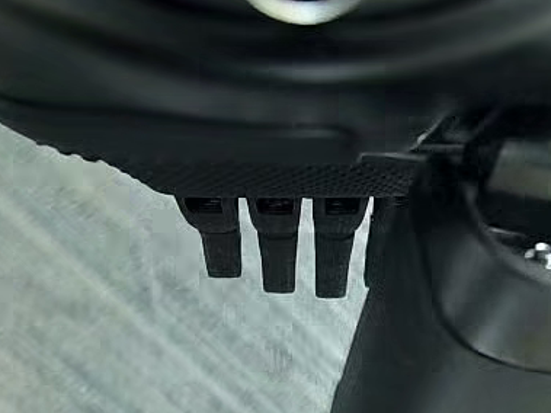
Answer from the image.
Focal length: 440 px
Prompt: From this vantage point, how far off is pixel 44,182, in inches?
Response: 20.8

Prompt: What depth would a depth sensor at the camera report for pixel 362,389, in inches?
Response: 2.8

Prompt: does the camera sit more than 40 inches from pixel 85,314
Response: no

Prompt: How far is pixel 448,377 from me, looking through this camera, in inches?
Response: 2.3

